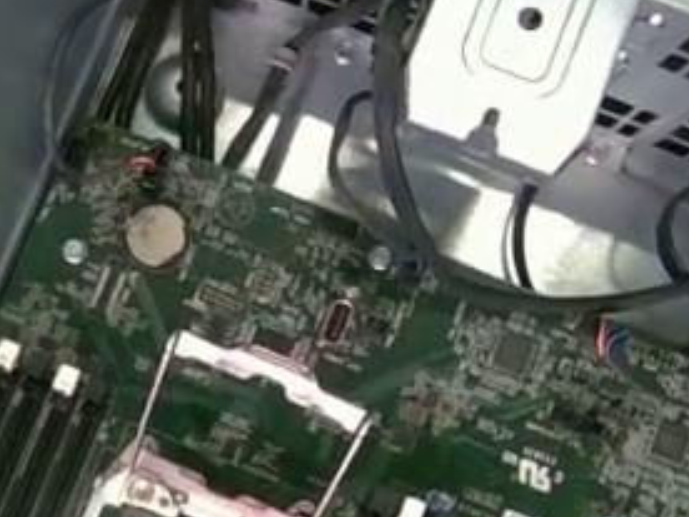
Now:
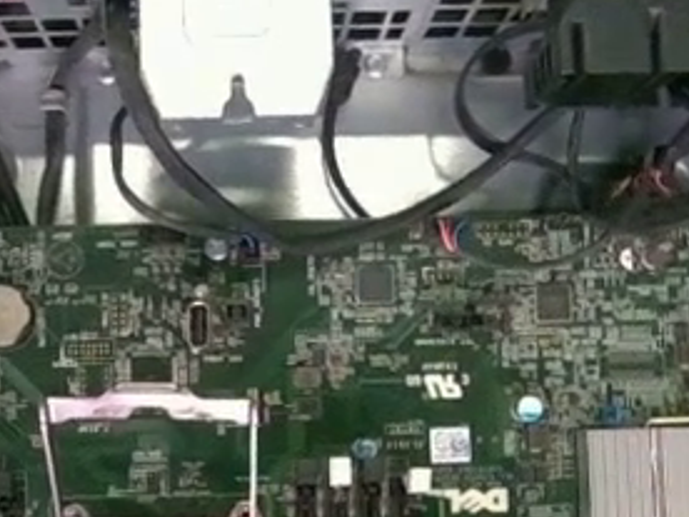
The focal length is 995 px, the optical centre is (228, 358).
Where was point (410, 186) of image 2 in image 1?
[580, 277]
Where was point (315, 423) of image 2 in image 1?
[402, 457]
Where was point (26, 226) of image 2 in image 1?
[211, 162]
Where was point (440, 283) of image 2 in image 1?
[573, 379]
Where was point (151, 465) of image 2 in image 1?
[234, 431]
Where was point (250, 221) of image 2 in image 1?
[430, 247]
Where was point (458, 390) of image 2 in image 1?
[547, 485]
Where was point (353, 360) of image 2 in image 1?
[461, 415]
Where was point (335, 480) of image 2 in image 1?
out of view
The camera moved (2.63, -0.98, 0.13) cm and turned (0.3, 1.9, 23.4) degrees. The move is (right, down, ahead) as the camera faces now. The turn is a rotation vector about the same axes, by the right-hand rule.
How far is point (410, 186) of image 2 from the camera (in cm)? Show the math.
Same point in image 1: (580, 277)
Lens distortion: small
Without the rotation = (580, 277) rotated by (-0.3, -1.9, -23.4) degrees = (485, 158)
Parallax in x = 485 - 410 = 75 px
Pixels from centre = 485 - 228 = 257 px
Depth = (focal length * move right - pixels from centre * move ahead) / parallax = (995 * 2.63 - 257 * 0.13) / 75 = (2616.85 - 33.41) / 75 = 2583.44 / 75 = 34.4 cm
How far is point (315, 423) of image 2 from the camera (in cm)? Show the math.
Same point in image 1: (402, 457)
Lens distortion: small
Without the rotation = (402, 457) rotated by (-0.3, -1.9, -23.4) degrees = (395, 391)
Parallax in x = 395 - 315 = 80 px
Pixels from centre = 395 - 228 = 167 px
Depth = (focal length * move right - pixels from centre * move ahead) / parallax = (995 * 2.63 - 167 * 0.13) / 80 = (2616.85 - 21.71) / 80 = 2595.14 / 80 = 32.4 cm
